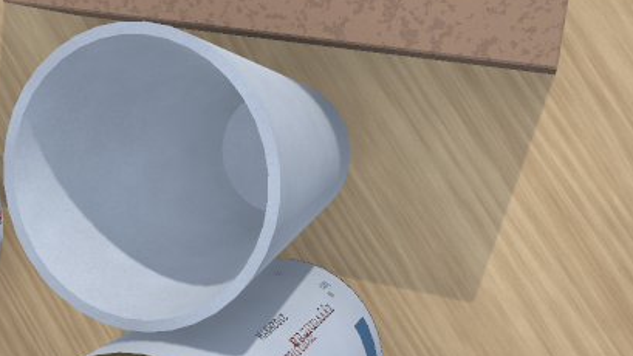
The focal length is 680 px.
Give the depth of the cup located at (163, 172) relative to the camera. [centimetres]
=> 23.5
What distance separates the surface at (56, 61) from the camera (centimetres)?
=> 17.4
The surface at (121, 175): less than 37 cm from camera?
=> Yes
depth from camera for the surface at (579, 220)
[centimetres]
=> 23.0
